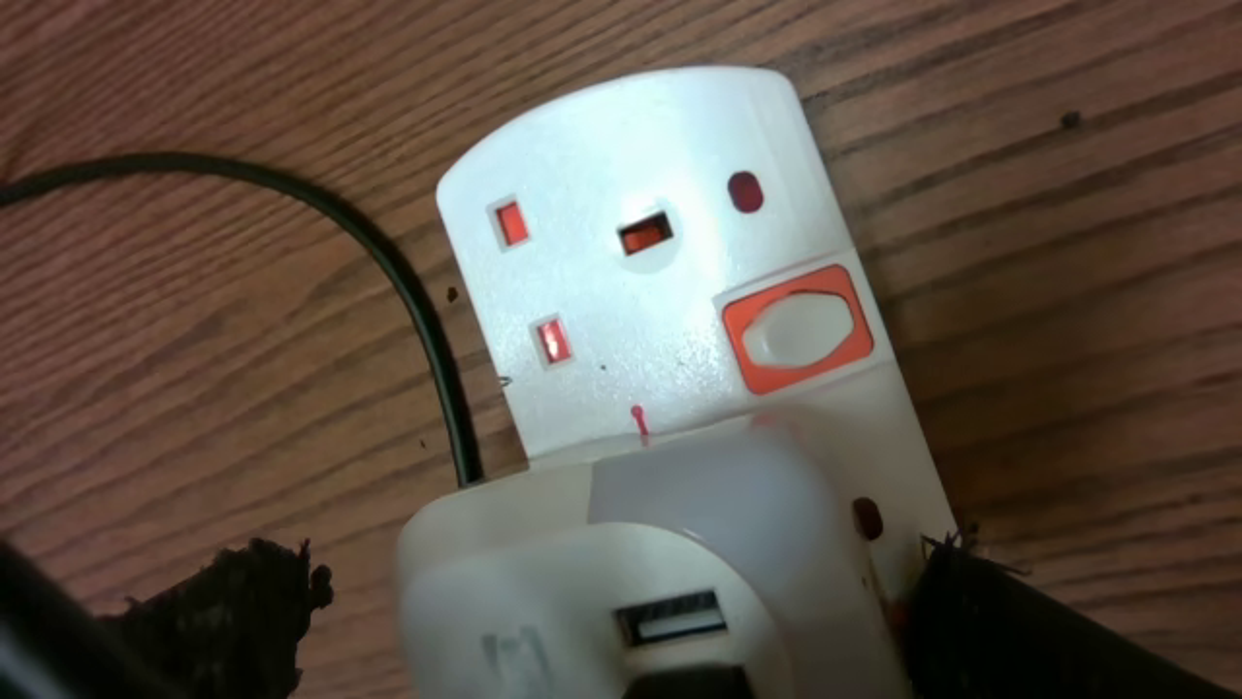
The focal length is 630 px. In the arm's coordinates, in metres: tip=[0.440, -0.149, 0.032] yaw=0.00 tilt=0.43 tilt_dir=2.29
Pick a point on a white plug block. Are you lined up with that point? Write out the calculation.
White plug block: at (641, 564)
Going straight down, the gripper lands at: (613, 577)
Offset right in the image ~ 0.008 m
Offset up in the image ~ 0.011 m
Image right, in the arm's axes = (cos(yaw), sin(yaw)) = (cos(0.00), sin(0.00)) = (1.000, 0.000)
Image up, in the arm's axes = (-sin(yaw), cos(yaw)) = (0.000, 1.000)
Move = offset right * image right + offset up * image up = 0.008 * (1.000, 0.000) + 0.011 * (0.000, 1.000) = (0.008, 0.011) m
Target = tip + move = (0.440, -0.149) + (0.008, 0.011) = (0.448, -0.138) m
Length of the move = sqrt(0.008**2 + 0.011**2) = 0.014 m
Lined up (within 0.02 m)? 0.014 < 0.02, so yes
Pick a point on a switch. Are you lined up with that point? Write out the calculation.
Switch: at (794, 332)
Going straight down, the gripper lands at: (613, 577)
Offset right in the image ~ 0.024 m
Offset up in the image ~ 0.036 m
Image right, in the arm's axes = (cos(yaw), sin(yaw)) = (cos(0.00), sin(0.00)) = (1.000, 0.000)
Image up, in the arm's axes = (-sin(yaw), cos(yaw)) = (0.000, 1.000)
Move = offset right * image right + offset up * image up = 0.024 * (1.000, 0.000) + 0.036 * (0.000, 1.000) = (0.024, 0.036) m
Target = tip + move = (0.440, -0.149) + (0.024, 0.036) = (0.464, -0.113) m
Length of the move = sqrt(0.024**2 + 0.036**2) = 0.043 m
Lined up (within 0.02 m)? 0.043 >= 0.02, so no
